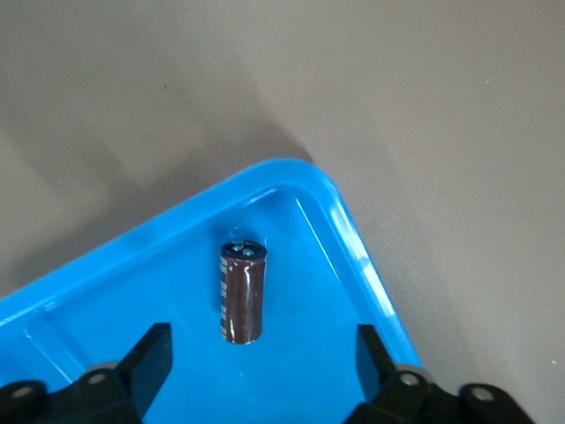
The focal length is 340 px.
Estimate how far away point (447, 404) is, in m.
0.10
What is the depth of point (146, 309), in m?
0.24
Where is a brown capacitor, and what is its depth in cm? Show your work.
Pixel: (241, 292)
Edge pixels: (243, 241), (243, 344)
Apparent span = 344 - 241 = 103 px
Real span ≈ 6.7 cm
Depth = focal length × real span / apparent span = 340 × 6.7 / 103 = 22.1 cm
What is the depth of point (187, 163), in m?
0.21
